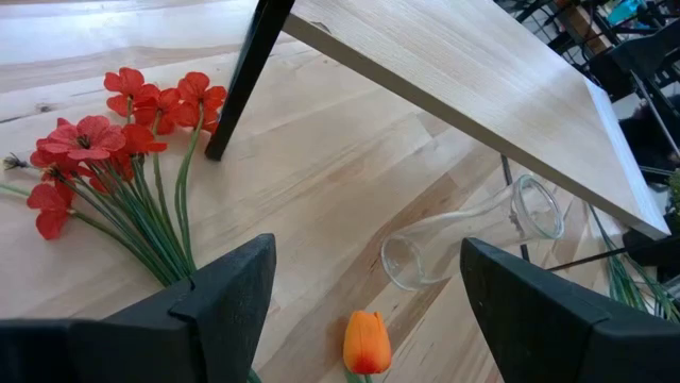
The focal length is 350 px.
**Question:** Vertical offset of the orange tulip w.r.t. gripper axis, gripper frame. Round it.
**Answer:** Down: 5 in.

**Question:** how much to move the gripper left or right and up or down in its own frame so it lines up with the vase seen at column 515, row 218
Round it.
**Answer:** Right: 5 in, down: 2 in.

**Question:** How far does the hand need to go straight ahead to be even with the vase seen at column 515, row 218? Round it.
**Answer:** 5 in.

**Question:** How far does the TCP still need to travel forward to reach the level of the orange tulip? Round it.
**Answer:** 4 in.

